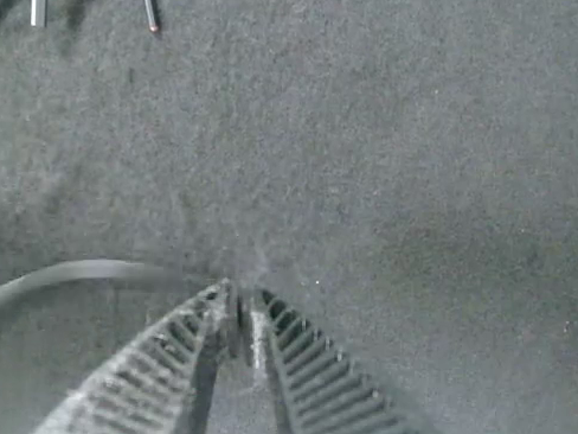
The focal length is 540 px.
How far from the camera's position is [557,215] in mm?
201

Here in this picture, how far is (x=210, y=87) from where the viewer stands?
0.195m

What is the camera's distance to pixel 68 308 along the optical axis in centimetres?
19.7

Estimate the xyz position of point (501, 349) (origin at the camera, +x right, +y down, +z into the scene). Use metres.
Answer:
(0.079, 0.049, 0.203)

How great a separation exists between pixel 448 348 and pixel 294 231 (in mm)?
72

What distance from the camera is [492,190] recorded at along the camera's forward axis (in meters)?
0.200

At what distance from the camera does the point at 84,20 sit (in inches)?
7.57

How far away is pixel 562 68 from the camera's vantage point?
199 millimetres

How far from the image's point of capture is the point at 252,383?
199 millimetres

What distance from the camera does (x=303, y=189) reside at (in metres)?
0.198

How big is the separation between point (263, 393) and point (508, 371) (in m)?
0.092

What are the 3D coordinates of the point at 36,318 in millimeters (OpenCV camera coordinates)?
(-94, 38, 197)

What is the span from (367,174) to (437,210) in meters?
0.029

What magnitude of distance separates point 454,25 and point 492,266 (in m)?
0.088

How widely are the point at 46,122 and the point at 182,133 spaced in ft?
0.162

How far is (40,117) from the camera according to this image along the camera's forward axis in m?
0.193

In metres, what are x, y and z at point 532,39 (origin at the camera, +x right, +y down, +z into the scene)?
(0.087, -0.063, 0.198)
